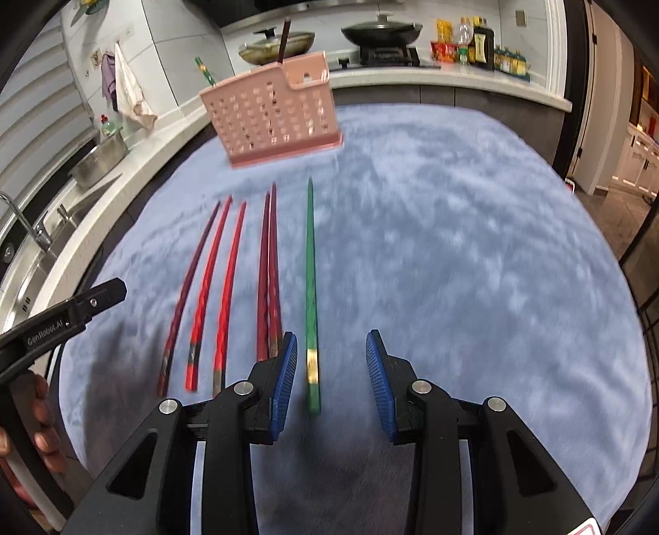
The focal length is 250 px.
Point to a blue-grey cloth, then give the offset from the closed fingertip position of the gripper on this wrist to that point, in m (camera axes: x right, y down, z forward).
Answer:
[453,230], offset (0.102, -0.076, 0.067)

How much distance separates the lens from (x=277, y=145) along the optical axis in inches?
13.19

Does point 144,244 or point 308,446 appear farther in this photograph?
point 144,244

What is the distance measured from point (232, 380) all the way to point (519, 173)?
1.193 ft

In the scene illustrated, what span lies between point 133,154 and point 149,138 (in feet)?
0.445

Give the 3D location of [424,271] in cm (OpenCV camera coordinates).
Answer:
(6.8, -0.4, 18.0)

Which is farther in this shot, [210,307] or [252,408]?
[210,307]

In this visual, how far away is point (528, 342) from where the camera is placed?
128 millimetres

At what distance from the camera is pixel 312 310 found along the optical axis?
17.8 cm

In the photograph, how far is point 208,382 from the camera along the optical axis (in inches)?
6.25

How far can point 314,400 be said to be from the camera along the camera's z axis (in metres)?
0.140

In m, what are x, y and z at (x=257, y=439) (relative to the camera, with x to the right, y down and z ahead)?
(-0.023, 0.051, 0.065)

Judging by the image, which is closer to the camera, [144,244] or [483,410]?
[483,410]

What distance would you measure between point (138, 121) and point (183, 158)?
412 mm

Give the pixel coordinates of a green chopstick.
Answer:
(205, 70)

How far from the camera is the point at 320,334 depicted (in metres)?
0.168

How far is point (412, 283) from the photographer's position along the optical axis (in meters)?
0.176

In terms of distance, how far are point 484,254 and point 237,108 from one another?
1.150 feet

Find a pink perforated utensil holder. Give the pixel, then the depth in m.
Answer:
[273,122], 0.304 m

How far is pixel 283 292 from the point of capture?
195mm
